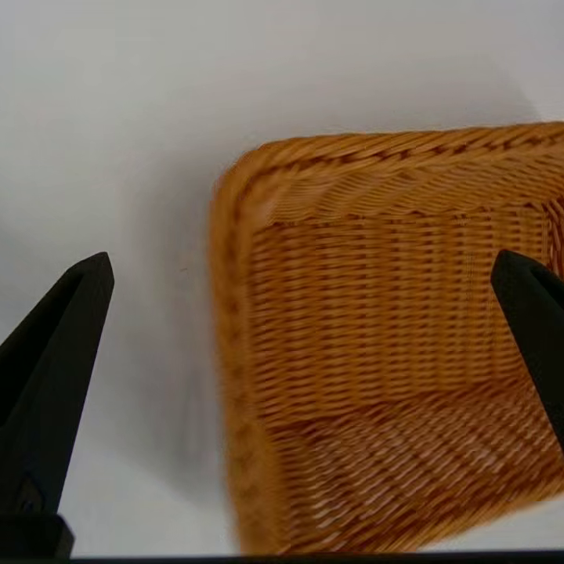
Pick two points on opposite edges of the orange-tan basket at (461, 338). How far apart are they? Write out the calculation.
Actual span ≈ 20.4 cm
Edge pixels: (457, 130), (480, 525)
Span in the image = √((480 - 457)² + (525 - 130)²) = 396 px
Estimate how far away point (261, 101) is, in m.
0.268
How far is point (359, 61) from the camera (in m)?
0.285
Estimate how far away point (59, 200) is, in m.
0.241
